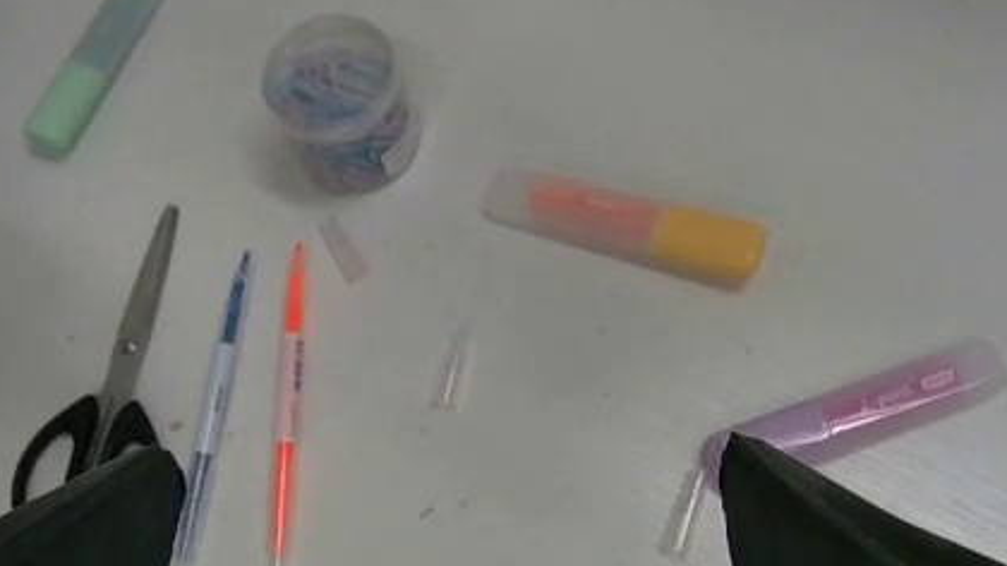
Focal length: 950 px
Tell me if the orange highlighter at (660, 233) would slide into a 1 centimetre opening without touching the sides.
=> no
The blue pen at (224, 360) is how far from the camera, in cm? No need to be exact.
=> 41 centimetres
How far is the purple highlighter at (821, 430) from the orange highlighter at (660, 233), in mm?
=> 100 millimetres
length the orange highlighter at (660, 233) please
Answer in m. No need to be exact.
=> 0.12 metres
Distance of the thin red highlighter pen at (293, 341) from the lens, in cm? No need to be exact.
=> 41 centimetres
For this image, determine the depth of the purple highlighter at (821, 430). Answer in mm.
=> 354 millimetres
